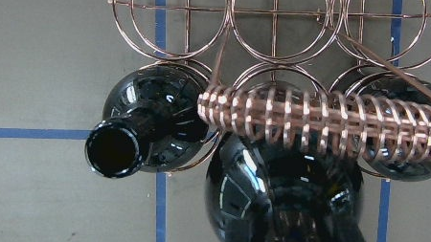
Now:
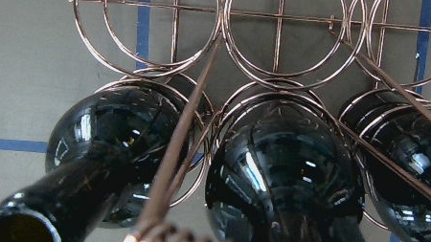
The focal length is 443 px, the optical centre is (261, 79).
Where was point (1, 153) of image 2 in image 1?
[43, 141]
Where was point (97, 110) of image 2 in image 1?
[138, 82]
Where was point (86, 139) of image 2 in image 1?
[133, 101]
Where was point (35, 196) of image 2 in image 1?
[118, 119]
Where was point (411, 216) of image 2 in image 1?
[386, 152]
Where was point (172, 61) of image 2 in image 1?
[187, 52]
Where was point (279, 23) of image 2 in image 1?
[274, 17]
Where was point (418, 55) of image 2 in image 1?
[392, 38]
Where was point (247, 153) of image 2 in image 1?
hidden
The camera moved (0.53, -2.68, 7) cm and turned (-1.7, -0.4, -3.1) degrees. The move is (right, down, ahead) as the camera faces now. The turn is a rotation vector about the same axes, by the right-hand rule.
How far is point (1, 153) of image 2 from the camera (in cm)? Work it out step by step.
In image 1: (43, 141)
Lens distortion: small
With the camera's turn undone = (43, 141) rotated by (1.7, 0.4, 3.1) degrees = (45, 116)
Disparity in x = 45 − 1 = 44 px
Pixels from centre = 45 − 261 = -216 px
Depth = (focal length × move right − pixels from centre × move ahead) / disparity = (443 × 0.53 − (-216) × 7) / 44 = (234.79 − (-1512)) / 44 = 1746.79 / 44 = 39.7 cm
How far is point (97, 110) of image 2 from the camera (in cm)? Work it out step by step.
In image 1: (138, 82)
Lens distortion: small
With the camera's turn undone = (138, 82) rotated by (1.7, 0.4, 3.1) degrees = (142, 62)
Disparity in y = 62 − 110 = -48 px
Pixels from centre = 62 − 79 = -17 px
Depth = (focal length × move down − pixels from centre × move ahead) / disparity = (443 × (-2.68) − (-17) × 7) / (-48) = (-1187.24 − (-119)) / (-48) = -1068.24 / (-48) = 22.3 cm
